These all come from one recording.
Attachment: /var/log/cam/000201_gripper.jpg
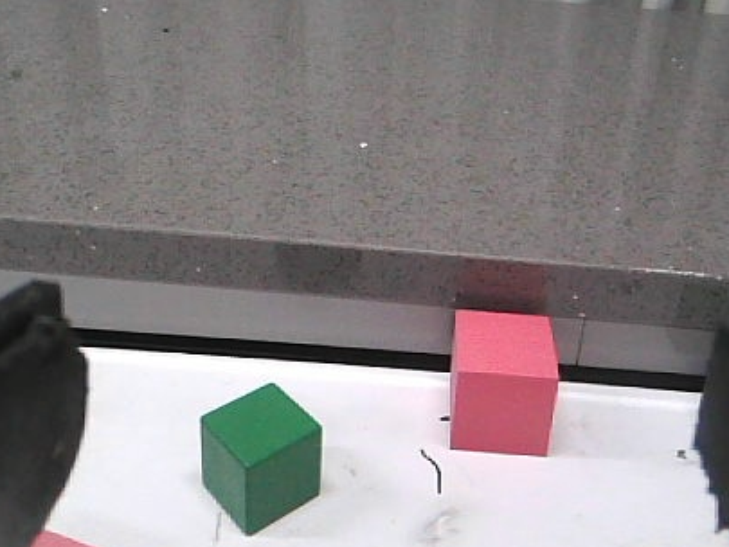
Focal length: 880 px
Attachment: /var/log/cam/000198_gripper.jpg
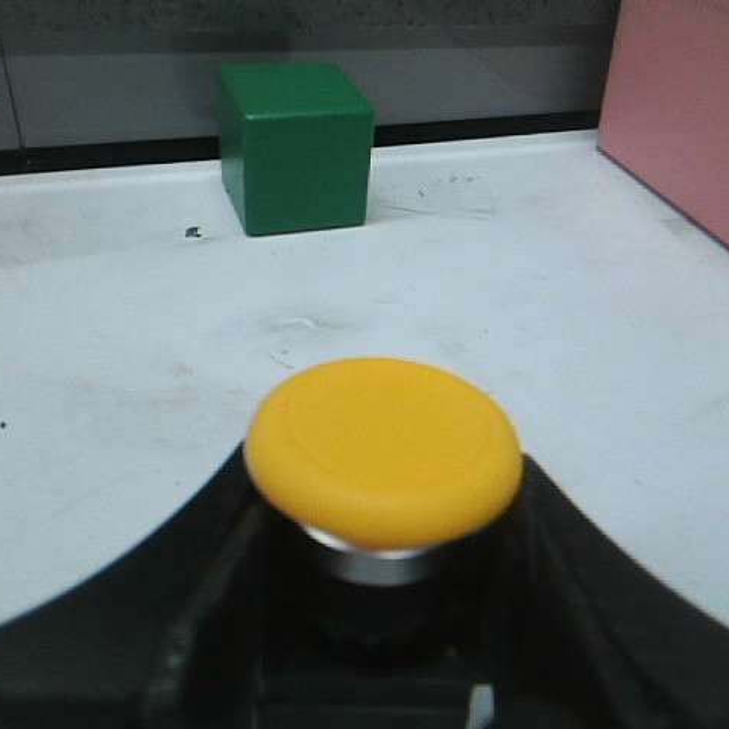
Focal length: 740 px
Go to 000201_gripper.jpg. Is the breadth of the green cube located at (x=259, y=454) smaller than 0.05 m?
Nope

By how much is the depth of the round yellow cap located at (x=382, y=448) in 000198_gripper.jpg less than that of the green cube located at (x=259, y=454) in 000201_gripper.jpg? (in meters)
0.354

